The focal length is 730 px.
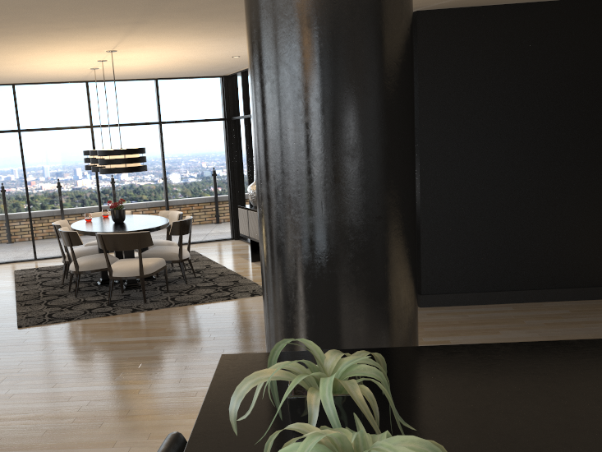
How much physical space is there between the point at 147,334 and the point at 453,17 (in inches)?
157

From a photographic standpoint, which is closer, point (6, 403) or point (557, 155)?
point (6, 403)

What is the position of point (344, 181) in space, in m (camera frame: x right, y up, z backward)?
(0.18, 0.19, -3.11)

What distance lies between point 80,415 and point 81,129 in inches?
304

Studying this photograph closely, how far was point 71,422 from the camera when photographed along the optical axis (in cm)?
449

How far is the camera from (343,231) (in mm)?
3136

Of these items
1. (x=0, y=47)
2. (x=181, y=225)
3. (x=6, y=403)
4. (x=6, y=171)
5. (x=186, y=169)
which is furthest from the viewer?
(x=186, y=169)

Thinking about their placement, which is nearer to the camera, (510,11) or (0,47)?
(510,11)

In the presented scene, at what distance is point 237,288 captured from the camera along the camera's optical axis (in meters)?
8.31

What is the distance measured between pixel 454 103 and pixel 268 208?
4.14 m

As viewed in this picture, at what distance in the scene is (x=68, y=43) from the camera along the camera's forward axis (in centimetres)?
726

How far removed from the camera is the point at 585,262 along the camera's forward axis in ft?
23.1

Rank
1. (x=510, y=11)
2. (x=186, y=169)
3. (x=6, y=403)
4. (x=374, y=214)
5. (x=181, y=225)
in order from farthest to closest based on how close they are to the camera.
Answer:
1. (x=186, y=169)
2. (x=181, y=225)
3. (x=510, y=11)
4. (x=6, y=403)
5. (x=374, y=214)

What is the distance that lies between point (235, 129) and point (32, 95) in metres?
3.24

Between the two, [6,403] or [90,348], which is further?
[90,348]

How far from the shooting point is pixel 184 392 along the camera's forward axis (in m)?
4.96

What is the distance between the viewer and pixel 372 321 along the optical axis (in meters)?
3.25

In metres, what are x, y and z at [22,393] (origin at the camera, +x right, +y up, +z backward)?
(-2.02, -1.21, -5.09)

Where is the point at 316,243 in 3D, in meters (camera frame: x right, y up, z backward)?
(0.07, -0.08, -3.11)

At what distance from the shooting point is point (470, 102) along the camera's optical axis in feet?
22.5

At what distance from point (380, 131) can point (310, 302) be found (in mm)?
799

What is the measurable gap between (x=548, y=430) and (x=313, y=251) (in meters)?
1.67

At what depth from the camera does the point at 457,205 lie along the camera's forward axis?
6974 mm
